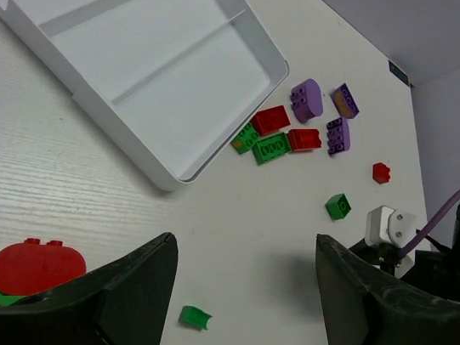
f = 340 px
**Question:** If the gripper is at the image centre, which way, right or left, must it move in the image to reach the green lego @ (337, 206)? Return JSON.
**Answer:** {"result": "right"}

**Question:** In a list sorted by increasing x-coordinate, would an object exactly at the image centre come after or before the green lego @ (337, 206)? Return JSON.
**Answer:** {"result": "before"}

